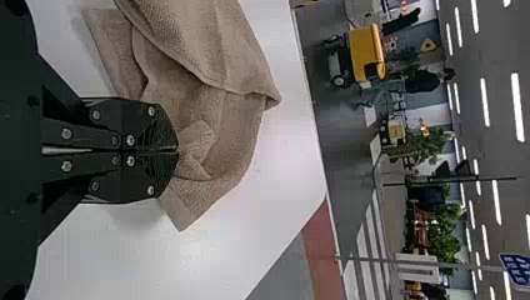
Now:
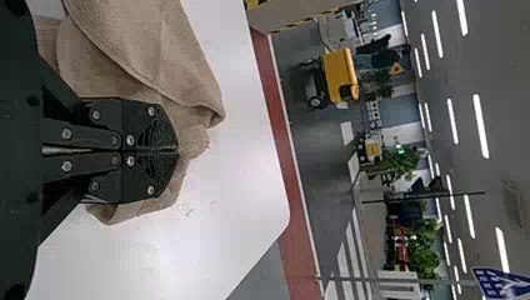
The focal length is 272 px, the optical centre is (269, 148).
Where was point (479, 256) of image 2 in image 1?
[504, 243]
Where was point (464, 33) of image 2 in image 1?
[506, 4]
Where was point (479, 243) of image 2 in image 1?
[505, 229]
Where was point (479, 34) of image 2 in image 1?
[522, 6]
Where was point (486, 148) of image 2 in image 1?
[522, 131]
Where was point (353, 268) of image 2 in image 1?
[371, 249]
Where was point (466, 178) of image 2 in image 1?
[496, 162]
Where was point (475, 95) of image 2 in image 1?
[514, 74]
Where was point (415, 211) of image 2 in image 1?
[437, 196]
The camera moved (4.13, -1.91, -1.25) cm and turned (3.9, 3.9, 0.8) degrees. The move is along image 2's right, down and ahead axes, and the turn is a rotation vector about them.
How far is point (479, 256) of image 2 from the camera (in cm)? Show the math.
Same point in image 1: (504, 243)
Lens distortion: small
With the camera's turn undone = (504, 243) rotated by (-3.9, -3.9, -0.8) degrees = (480, 255)
Disparity in x = 480 − 479 = 1 px, too small to triangulate
Depth ≈ 712.5 cm
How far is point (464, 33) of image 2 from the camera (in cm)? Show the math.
Same point in image 1: (506, 4)
Lens distortion: small
With the camera's turn undone = (506, 4) rotated by (-3.9, -3.9, -0.8) degrees = (467, 31)
Disparity in x = 467 − 464 = 3 px, too small to triangulate
Depth ≈ 518.3 cm
